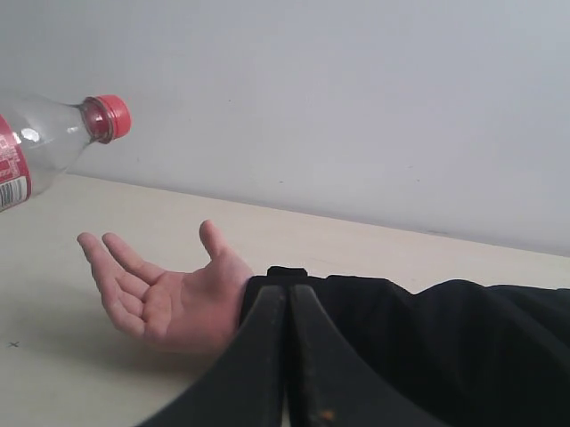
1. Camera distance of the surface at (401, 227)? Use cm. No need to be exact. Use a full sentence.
From the lens, the surface at (401, 227) is about 71 cm away.
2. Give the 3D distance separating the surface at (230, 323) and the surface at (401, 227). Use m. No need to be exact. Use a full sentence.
Measured point to point, the surface at (230, 323) and the surface at (401, 227) are 0.46 m apart.
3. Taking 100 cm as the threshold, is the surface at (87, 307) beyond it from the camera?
no
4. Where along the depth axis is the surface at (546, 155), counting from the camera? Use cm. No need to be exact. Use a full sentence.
The surface at (546, 155) sits 62 cm from the camera.
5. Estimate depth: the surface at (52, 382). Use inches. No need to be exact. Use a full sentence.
The distance between the lens and the surface at (52, 382) is 14 in.
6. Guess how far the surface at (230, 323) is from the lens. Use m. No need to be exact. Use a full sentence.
In this image, the depth of the surface at (230, 323) is roughly 0.31 m.
